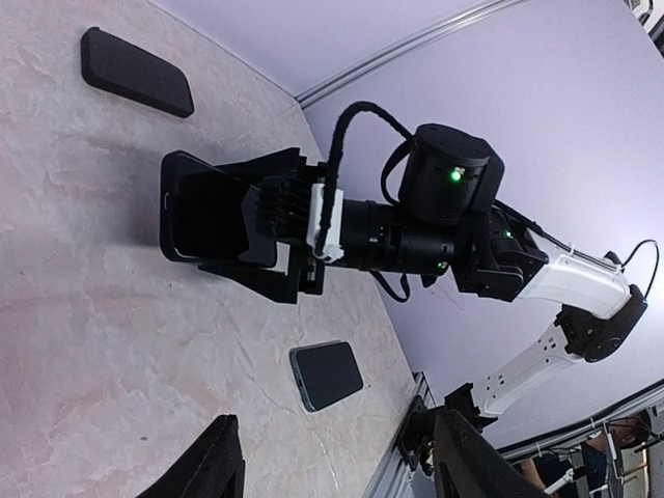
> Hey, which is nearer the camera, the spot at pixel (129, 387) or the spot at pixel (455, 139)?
The spot at pixel (129, 387)
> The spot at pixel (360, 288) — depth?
About 26.5 inches
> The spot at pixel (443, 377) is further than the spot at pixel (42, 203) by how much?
About 23.5 inches
